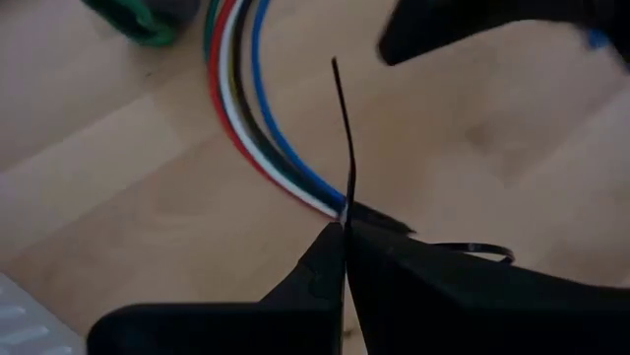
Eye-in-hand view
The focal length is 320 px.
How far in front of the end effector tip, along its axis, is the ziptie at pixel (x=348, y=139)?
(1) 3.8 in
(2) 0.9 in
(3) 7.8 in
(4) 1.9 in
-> 1
